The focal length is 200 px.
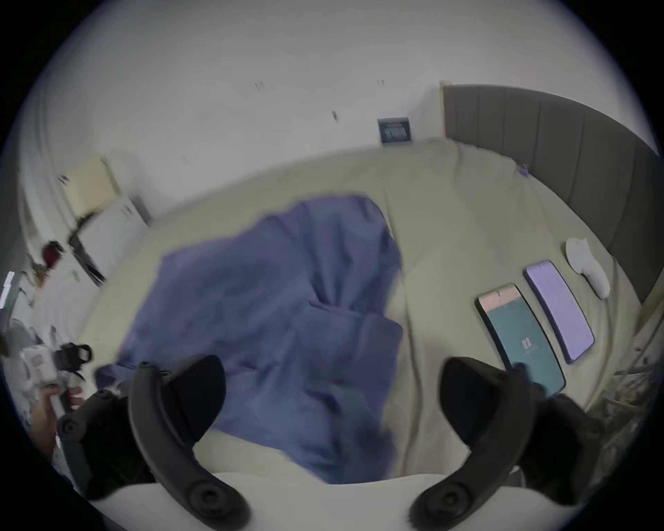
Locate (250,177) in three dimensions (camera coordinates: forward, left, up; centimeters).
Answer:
(101.3, 47.9, 52.0)

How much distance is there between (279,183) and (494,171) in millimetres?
670

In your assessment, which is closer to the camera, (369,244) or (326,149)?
(369,244)

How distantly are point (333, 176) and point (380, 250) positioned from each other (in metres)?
0.367

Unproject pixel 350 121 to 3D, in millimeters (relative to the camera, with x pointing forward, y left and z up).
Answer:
(864, -96, 769)

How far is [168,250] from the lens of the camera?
18.52 inches

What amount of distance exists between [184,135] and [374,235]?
1.263 m

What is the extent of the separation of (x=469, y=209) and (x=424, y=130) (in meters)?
0.934

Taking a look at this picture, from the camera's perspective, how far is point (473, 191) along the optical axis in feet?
1.099

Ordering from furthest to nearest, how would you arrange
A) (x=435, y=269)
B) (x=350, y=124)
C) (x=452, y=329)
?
(x=350, y=124) > (x=435, y=269) > (x=452, y=329)

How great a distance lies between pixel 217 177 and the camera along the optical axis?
38.57 inches

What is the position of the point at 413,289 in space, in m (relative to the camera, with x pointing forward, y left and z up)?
(0.226, -0.100, -0.029)

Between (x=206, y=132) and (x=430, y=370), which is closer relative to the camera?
(x=430, y=370)

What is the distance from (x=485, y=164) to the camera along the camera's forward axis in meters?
0.401

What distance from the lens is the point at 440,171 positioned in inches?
16.74

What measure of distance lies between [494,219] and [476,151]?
1.354 feet

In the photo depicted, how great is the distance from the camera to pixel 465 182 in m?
0.364

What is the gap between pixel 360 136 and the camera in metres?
0.920

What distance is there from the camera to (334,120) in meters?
0.853

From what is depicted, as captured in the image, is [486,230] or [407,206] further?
[407,206]

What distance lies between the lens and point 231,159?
92.4 cm

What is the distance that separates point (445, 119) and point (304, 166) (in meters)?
0.665

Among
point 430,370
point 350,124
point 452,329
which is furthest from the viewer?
point 350,124
